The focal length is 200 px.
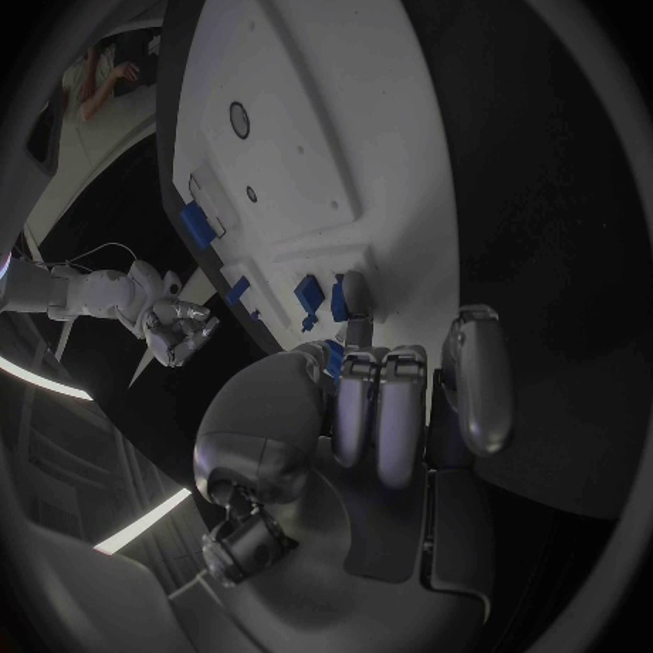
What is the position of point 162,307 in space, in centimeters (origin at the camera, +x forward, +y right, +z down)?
(28.1, -30.0, -2.9)

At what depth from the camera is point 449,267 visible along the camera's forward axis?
0.09 m

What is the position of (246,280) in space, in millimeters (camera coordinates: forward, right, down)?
(271, -119, -55)

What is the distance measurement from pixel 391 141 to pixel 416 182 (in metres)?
0.02

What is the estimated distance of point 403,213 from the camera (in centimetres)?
9.1

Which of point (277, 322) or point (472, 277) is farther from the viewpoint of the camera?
point (277, 322)

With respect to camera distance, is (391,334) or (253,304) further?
(253,304)

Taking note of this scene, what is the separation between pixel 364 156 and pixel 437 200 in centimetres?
4.0

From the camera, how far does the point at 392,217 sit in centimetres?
9.6

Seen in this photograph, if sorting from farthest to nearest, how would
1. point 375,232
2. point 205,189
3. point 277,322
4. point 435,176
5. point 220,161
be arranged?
point 277,322 > point 205,189 > point 220,161 > point 375,232 > point 435,176

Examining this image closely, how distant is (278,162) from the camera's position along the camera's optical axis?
0.10 m

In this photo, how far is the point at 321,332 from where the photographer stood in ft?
0.85

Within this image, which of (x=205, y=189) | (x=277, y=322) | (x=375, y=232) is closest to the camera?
(x=375, y=232)

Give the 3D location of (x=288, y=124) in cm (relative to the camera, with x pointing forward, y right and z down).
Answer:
(8.2, -2.0, -8.8)

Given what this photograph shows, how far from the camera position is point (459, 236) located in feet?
0.27

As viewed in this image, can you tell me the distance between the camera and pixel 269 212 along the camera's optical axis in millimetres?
145

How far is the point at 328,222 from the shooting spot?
0.11m

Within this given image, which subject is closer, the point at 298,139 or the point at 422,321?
the point at 298,139

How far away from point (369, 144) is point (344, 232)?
5.1 cm

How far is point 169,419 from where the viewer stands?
1080mm

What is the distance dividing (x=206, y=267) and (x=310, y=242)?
0.54 meters

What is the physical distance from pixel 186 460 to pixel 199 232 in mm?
1595

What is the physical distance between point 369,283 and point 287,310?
18.2cm
